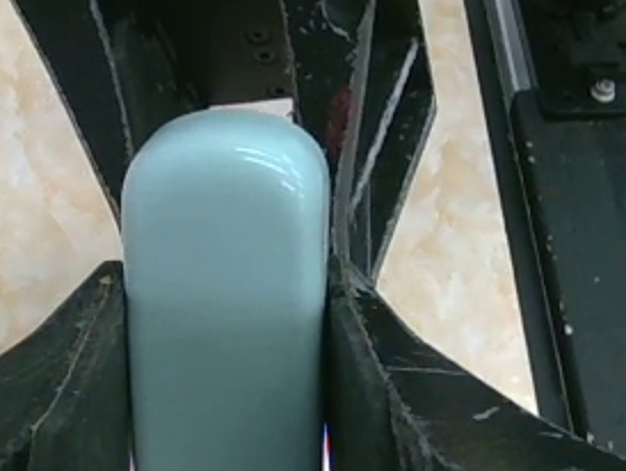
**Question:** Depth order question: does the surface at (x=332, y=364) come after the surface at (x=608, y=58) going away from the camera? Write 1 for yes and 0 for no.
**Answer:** 0

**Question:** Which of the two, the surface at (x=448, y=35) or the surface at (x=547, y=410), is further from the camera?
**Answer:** surface at (x=448, y=35)

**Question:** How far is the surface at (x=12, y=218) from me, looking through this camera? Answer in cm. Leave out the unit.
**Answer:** 46.5

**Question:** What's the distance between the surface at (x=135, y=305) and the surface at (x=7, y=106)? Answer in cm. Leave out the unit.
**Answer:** 42.0

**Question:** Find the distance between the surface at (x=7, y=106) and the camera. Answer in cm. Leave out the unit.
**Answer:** 50.3

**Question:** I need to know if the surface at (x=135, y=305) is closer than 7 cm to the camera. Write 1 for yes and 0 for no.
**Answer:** 0

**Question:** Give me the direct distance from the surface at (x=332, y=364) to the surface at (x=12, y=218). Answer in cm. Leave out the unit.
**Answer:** 38.0

